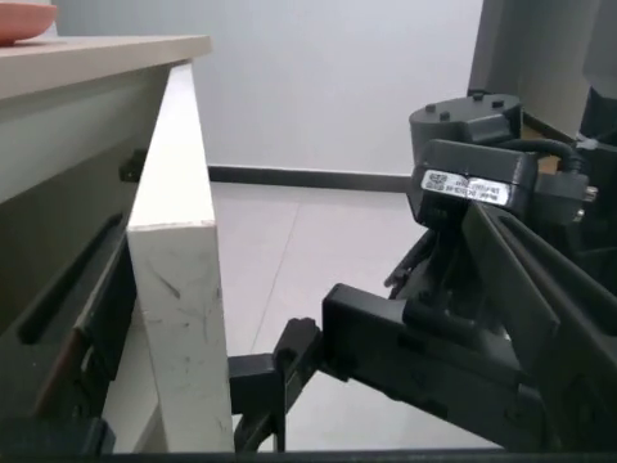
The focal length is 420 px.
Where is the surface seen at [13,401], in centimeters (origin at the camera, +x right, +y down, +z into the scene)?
(-4.4, 2.5, 5.9)

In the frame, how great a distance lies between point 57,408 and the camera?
6.4 cm

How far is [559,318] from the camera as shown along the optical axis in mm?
82

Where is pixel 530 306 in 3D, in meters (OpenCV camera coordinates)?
(0.047, 0.016, 0.091)

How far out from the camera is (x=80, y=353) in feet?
0.240

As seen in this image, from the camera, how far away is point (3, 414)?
2.26 inches

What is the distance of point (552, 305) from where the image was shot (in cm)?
8.4

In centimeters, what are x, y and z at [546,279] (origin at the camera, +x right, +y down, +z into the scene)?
(4.9, 1.0, 8.9)

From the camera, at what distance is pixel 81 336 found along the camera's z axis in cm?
7.5

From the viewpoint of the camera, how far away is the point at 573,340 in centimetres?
7.9

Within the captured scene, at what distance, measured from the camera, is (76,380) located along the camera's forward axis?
71mm

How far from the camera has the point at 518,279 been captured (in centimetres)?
9.6
